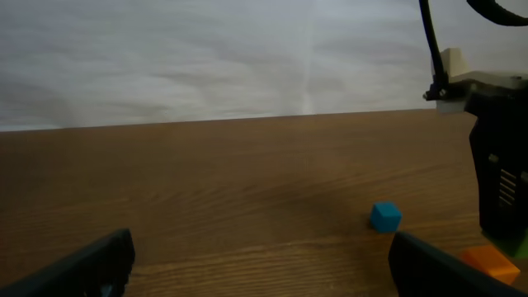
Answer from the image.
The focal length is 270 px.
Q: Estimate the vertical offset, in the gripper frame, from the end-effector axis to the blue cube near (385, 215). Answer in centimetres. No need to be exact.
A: 15 down
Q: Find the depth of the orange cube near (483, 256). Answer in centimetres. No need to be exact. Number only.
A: 23
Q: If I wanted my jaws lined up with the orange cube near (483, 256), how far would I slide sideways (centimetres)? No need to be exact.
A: 18 right
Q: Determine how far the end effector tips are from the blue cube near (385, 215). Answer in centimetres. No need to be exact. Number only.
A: 29
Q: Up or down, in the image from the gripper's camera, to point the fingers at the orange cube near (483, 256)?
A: down
